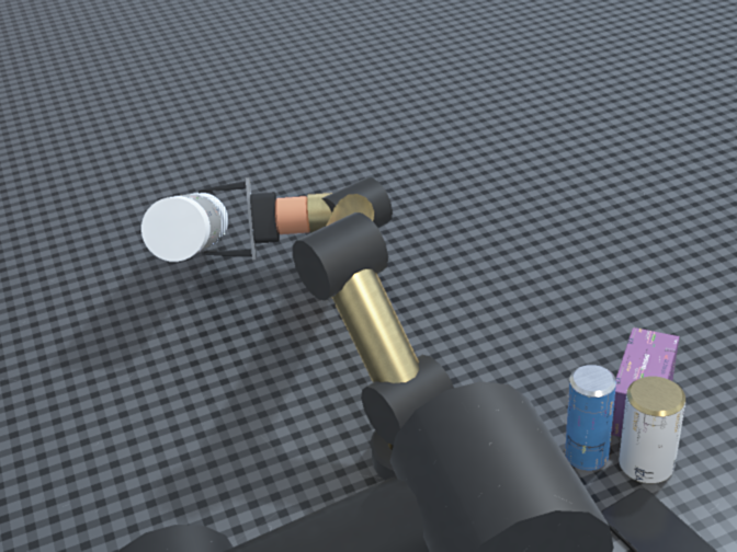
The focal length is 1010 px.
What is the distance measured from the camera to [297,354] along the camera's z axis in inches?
57.11

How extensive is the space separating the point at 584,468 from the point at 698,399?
20.5 cm

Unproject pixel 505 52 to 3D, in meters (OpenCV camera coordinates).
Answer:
(0.296, -0.486, 2.190)

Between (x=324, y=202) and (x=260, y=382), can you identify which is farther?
(x=324, y=202)

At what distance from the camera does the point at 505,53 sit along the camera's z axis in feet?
7.169

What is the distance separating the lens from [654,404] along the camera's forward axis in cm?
115.2

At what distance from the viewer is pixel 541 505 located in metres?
0.551

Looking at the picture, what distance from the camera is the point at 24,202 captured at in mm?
1837

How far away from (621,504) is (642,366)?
182 millimetres

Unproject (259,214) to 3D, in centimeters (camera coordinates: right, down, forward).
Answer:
(-16.4, -9.3, 152.4)

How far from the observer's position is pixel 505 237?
164.3 cm

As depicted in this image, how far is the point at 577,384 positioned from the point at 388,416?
0.222 m

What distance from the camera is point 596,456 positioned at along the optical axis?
121.9 cm

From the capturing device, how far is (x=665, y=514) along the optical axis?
1169 mm

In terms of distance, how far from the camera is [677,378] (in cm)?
135.6

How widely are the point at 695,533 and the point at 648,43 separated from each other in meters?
1.321

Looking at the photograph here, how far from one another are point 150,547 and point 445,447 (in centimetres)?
26.6

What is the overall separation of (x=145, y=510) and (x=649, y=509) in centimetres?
60.4

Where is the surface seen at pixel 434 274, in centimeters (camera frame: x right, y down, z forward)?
(10.3, -0.3, 157.7)
